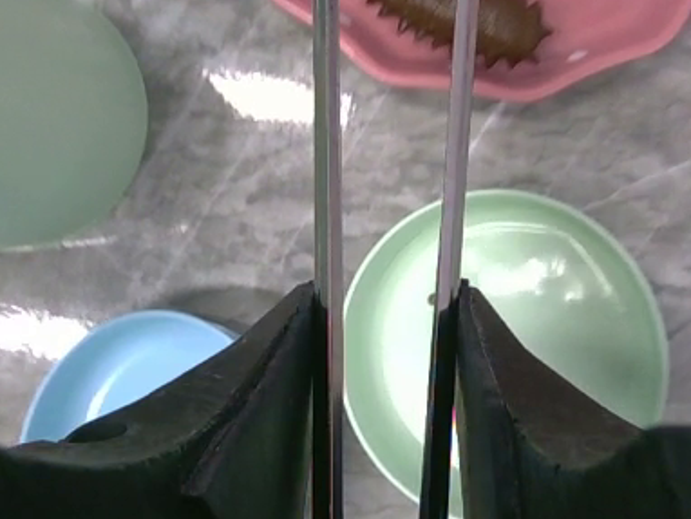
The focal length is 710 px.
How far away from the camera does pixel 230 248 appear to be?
282 millimetres

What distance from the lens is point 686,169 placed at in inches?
10.18

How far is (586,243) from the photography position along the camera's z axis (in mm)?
238

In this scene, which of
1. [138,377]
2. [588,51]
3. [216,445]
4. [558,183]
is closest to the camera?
[216,445]

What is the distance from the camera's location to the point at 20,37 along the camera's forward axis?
204mm

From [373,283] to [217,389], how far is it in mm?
171

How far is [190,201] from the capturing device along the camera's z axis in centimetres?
28.3

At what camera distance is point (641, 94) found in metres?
0.26

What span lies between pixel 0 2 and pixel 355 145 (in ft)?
0.41

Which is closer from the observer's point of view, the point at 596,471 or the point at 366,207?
the point at 596,471

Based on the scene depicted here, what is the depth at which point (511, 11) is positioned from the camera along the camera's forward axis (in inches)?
9.12

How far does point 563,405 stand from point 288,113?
212 millimetres

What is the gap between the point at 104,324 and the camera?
0.876 feet

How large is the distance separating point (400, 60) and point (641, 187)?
0.10 m

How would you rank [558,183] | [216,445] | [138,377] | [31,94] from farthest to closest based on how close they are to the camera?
[138,377] → [558,183] → [31,94] → [216,445]

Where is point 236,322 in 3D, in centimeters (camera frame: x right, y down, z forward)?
(-4.2, 2.4, 28.4)

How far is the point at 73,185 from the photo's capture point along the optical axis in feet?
0.81

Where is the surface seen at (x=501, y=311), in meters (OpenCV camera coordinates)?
(0.058, 0.019, 0.261)

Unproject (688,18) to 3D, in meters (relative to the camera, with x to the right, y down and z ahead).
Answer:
(0.131, -0.092, 0.255)

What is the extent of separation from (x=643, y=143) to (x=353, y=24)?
0.388 ft

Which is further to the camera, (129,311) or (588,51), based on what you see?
(129,311)

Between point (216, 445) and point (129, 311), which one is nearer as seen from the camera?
point (216, 445)

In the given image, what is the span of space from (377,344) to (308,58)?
0.369ft
